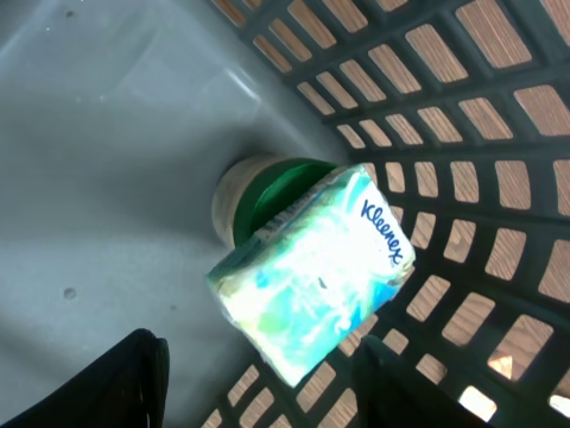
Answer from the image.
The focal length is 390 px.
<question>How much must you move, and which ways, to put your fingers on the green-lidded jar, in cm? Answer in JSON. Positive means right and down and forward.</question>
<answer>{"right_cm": 0.5, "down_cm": -1.1, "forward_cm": 8.6}</answer>
